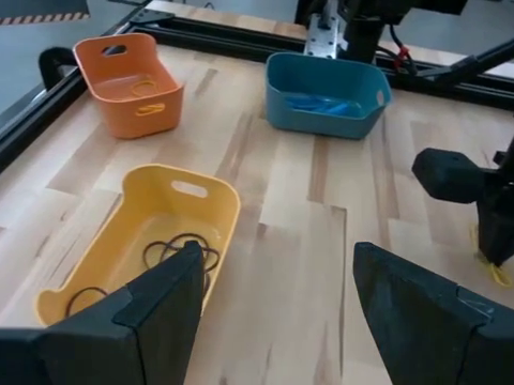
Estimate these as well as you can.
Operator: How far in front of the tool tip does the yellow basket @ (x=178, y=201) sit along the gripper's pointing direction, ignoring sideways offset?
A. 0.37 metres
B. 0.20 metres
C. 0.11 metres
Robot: B. 0.20 metres
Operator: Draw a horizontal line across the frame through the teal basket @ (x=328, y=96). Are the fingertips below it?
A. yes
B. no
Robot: A. yes
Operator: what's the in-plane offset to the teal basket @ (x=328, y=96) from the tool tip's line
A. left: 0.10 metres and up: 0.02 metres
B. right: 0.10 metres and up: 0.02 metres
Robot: B. right: 0.10 metres and up: 0.02 metres
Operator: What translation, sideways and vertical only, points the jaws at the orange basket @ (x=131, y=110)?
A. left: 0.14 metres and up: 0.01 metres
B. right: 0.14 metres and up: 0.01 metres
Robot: A. left: 0.14 metres and up: 0.01 metres
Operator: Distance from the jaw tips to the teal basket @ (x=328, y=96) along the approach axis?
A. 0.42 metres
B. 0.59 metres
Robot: A. 0.42 metres
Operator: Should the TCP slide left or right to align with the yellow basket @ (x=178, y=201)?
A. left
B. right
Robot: A. left
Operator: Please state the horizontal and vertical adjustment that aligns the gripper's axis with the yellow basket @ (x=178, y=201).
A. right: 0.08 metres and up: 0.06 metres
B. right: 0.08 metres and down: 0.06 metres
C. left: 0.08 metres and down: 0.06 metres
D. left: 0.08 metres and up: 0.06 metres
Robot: C. left: 0.08 metres and down: 0.06 metres
